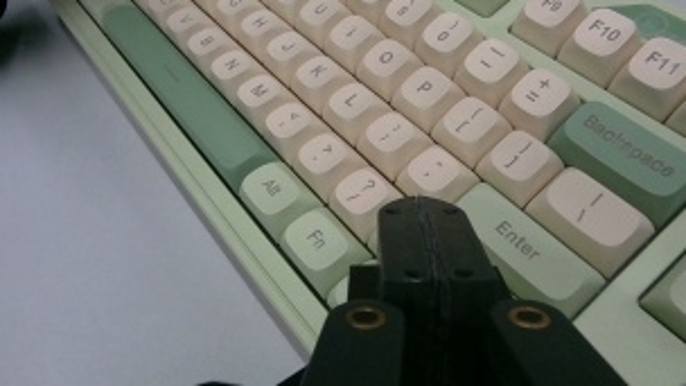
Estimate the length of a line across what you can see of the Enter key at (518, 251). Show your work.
Physical size ≈ 3.9 cm
Endpoints: (458, 203), (583, 303)
Apparent size = √((583 − 458)² + (303 − 203)²) = 160 px
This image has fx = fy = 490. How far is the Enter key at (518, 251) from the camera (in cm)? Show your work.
Depth = focal length × physical size / apparent size = 490 × 3.9 / 160 = 11.9 cm
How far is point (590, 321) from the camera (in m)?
0.116
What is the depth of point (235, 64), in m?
0.176
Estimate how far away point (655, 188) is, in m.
0.120
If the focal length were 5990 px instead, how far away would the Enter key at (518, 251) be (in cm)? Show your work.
Depth = focal length × physical size / apparent size = 5990 × 3.9 / 160 = 146.0 cm
